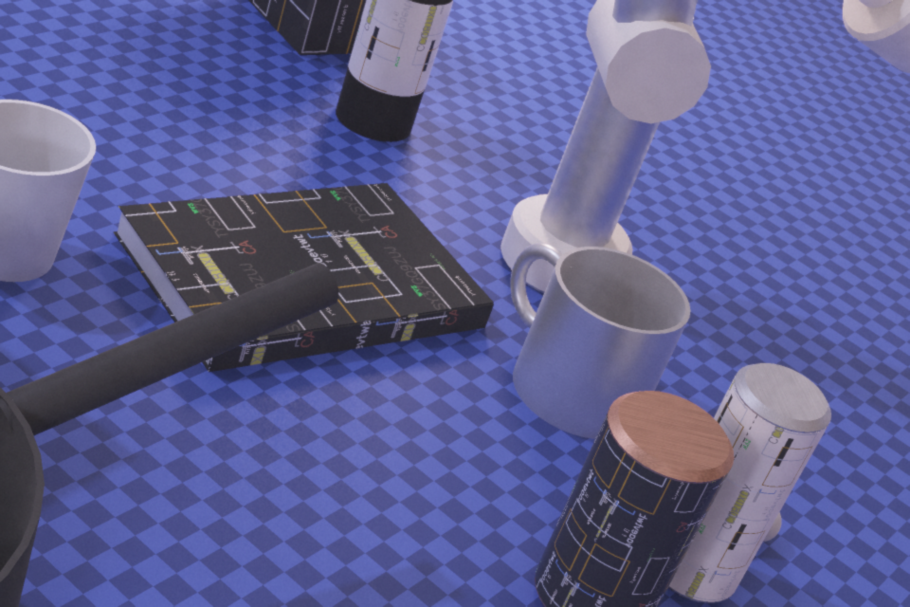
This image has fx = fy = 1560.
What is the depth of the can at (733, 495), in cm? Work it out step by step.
Actual size ~ 13.9 cm
Edge pixels: (683, 597), (795, 372)
Size in pixels = sqrt((795 - 683)**2 + (597 - 372)**2) = 251 px
Depth = focal length * actual size / size in pixels = 1560 * 13.9 / 251 = 86.4 cm
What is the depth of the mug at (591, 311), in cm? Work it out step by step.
Actual size ~ 11.6 cm
Edge pixels: (541, 418), (620, 251)
Size in pixels = sqrt((620 - 541)**2 + (418 - 251)**2) = 185 px
Depth = focal length * actual size / size in pixels = 1560 * 11.6 / 185 = 97.8 cm
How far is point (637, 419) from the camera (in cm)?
76.5
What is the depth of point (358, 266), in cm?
98.7
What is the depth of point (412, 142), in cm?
118.1
